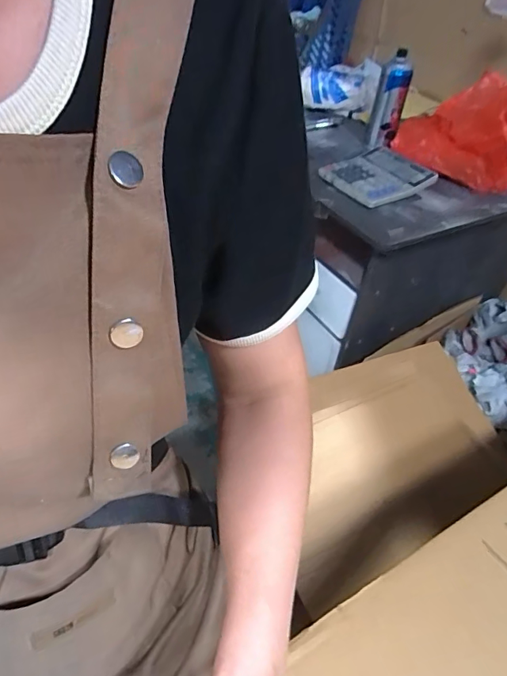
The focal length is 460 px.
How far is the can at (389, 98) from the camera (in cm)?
102.3
